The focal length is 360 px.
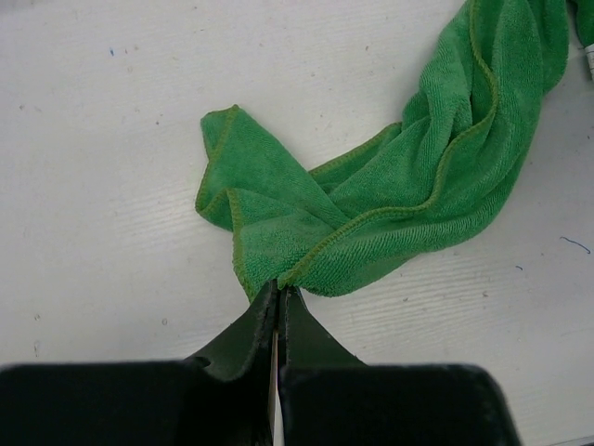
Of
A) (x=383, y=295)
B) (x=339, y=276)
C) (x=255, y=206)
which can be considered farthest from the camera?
(x=383, y=295)

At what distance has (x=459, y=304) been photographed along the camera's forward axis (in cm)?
25.7

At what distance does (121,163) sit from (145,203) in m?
0.03

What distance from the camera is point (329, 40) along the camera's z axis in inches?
10.37

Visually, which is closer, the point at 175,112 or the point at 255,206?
the point at 255,206

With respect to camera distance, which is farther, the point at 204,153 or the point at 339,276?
the point at 204,153

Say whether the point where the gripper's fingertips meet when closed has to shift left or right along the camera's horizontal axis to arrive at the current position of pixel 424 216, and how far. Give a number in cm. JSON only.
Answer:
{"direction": "right", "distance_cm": 8.2}

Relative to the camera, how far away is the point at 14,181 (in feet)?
0.86

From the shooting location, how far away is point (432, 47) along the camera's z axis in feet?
0.86

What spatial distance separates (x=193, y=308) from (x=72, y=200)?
118 mm

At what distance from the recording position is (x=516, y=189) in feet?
0.85

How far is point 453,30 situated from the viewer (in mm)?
238

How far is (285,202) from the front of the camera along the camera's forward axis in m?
0.23

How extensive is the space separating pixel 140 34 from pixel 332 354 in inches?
11.10

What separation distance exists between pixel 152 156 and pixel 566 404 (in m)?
0.34

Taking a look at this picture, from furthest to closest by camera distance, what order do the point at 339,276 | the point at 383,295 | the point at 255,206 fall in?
the point at 383,295
the point at 255,206
the point at 339,276

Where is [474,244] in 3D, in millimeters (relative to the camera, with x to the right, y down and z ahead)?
(123, 13, 258)

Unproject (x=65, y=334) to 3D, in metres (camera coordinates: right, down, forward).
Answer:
(-0.171, 0.078, 0.258)

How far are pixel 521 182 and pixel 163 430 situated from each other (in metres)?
0.29

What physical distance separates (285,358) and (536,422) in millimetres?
270

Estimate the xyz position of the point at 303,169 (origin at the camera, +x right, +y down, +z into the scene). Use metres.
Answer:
(0.001, -0.037, 0.236)

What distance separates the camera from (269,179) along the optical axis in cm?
23.8

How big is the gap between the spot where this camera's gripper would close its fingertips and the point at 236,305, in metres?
0.12

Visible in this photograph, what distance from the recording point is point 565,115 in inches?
10.27

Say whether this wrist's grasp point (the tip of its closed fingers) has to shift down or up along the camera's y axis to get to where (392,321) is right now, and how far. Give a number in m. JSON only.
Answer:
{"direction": "down", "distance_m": 0.043}

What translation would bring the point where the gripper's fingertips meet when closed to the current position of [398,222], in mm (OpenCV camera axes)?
(65, -26, 67)
